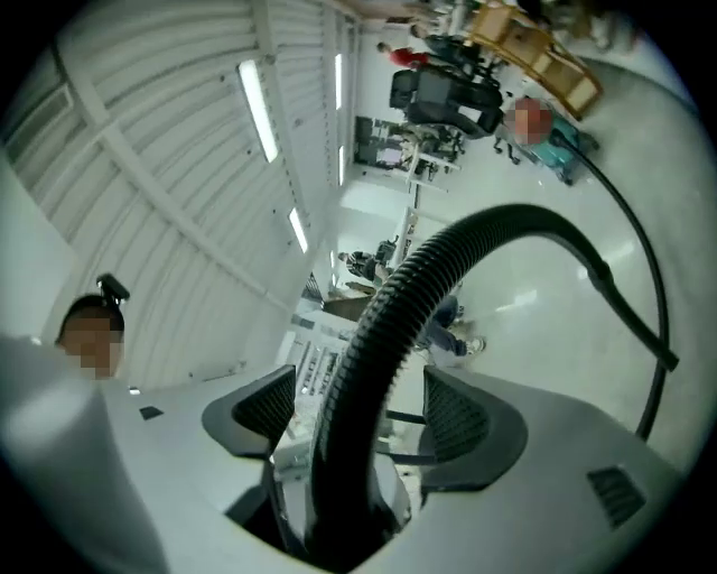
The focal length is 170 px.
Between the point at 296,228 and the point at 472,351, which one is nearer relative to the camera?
the point at 472,351

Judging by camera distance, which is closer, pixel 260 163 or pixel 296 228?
pixel 260 163

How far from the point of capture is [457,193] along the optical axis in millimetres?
2200

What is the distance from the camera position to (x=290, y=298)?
4611 millimetres

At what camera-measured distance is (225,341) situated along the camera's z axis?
2.36 metres

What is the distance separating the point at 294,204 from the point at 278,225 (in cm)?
68.7

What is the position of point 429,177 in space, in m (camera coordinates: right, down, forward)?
(1.978, -2.836, 3.868)

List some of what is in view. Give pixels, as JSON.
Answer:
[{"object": "hose", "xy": [448, 252]}]

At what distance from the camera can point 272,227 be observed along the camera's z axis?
2940 millimetres

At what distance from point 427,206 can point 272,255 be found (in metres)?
3.75

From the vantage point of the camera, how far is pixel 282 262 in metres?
3.70

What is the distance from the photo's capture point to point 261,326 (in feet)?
11.28

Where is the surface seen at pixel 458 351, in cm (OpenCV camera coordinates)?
(84.3, 54.9, 120.4)

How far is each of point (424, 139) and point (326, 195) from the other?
11.478 ft

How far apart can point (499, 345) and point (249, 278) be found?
3.11 meters

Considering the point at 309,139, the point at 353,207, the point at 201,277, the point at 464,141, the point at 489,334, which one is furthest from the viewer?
the point at 353,207

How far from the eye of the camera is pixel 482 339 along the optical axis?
3.630 ft

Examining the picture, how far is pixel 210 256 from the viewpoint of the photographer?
69.08 inches
